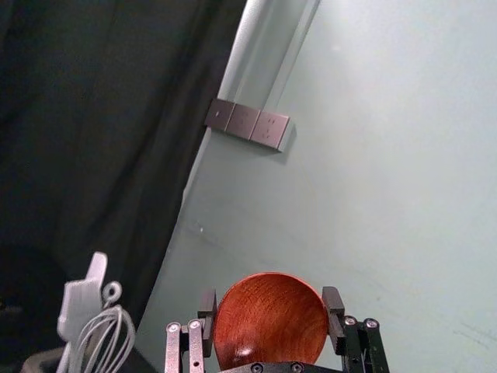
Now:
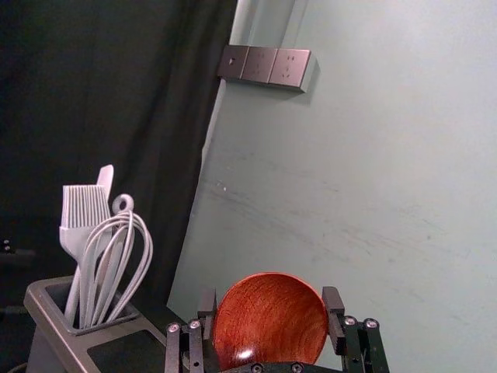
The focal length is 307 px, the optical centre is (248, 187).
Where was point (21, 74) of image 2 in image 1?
[19, 116]
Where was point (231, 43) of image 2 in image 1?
[219, 98]
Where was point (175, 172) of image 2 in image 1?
[156, 209]
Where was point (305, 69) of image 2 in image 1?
[283, 133]
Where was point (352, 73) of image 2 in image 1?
[325, 142]
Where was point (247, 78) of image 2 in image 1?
[231, 131]
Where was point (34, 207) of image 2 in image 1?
[14, 237]
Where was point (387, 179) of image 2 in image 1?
[347, 241]
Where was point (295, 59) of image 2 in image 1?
[275, 122]
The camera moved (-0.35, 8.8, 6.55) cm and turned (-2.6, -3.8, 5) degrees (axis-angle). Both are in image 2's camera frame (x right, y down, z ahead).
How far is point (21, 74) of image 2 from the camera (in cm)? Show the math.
Same point in image 1: (19, 116)
Lens distortion: small
Without the rotation = (19, 116) rotated by (2.6, 3.8, -5) degrees = (42, 124)
Shift in y = 124 − 74 = 50 px
Pixels from centre = 124 − 187 = -63 px
Depth = (focal length × move down − pixels from centre × move ahead) ÷ shift = (307 × 8.8 − (-63) × 6.55) ÷ 50 = (2701.6 − (-412.65)) ÷ 50 = 3114.25 ÷ 50 = 62.3 cm
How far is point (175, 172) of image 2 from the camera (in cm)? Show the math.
Same point in image 1: (156, 209)
Lens distortion: small
Without the rotation = (156, 209) rotated by (2.6, 3.8, -5) degrees = (180, 202)
Shift in y = 202 − 172 = 30 px
Pixels from centre = 202 − 187 = 15 px
Depth = (focal length × move down − pixels from centre × move ahead) ÷ shift = (307 × 8.8 − 15 × 6.55) ÷ 30 = (2701.6 − 98.25) ÷ 30 = 2603.35 ÷ 30 = 86.8 cm
